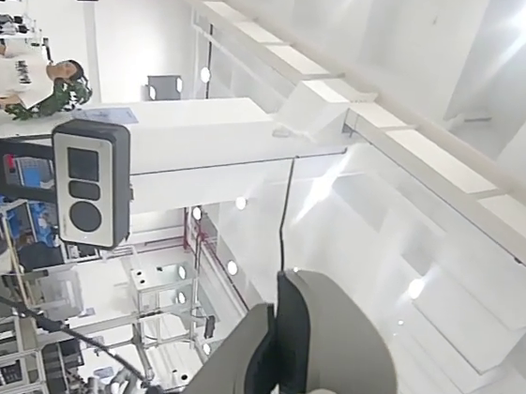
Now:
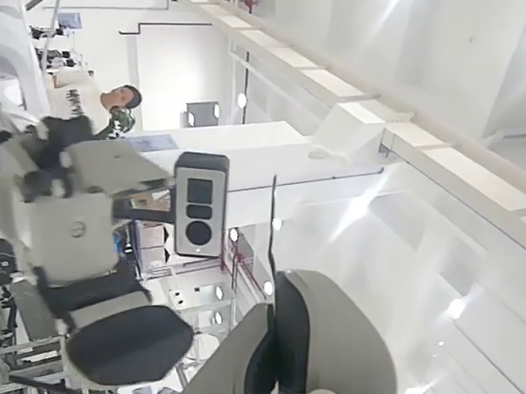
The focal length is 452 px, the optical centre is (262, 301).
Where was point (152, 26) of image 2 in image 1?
out of view
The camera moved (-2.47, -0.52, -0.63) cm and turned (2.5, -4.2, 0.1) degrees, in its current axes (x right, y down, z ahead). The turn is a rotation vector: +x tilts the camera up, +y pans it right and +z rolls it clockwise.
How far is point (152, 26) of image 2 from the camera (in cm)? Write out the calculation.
In image 1: out of view, so can't triangulate
Estimated depth ≈ 558.4 cm
